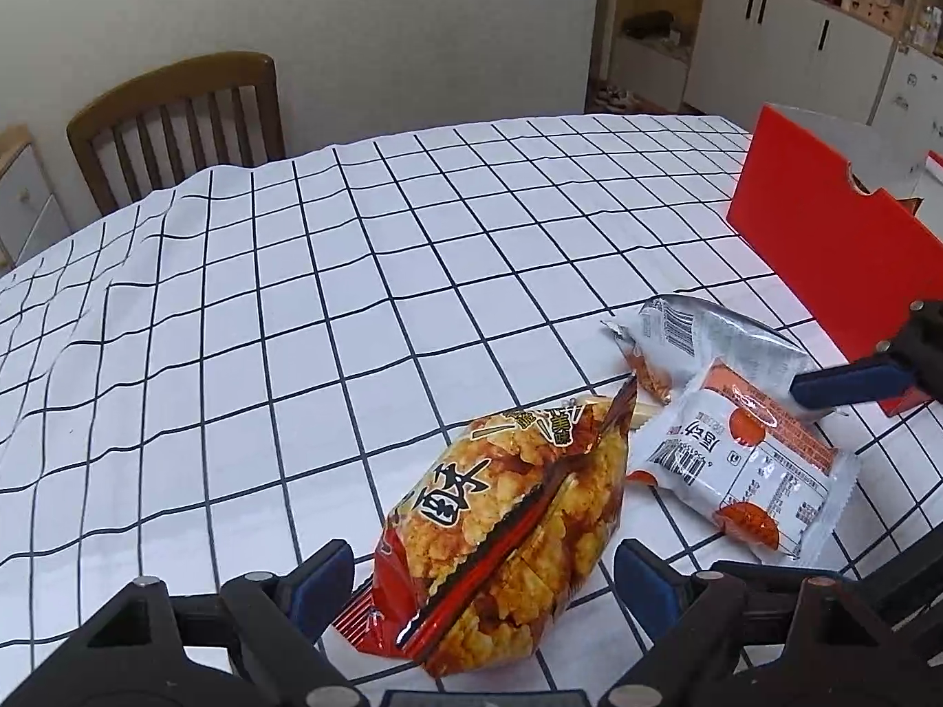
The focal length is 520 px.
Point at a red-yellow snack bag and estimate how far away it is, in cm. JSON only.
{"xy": [492, 542], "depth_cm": 12.1}
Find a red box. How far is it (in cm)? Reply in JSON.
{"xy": [855, 256], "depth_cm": 24.7}
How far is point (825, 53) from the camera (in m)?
1.27
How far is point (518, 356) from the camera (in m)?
0.26
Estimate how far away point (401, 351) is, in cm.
26.4
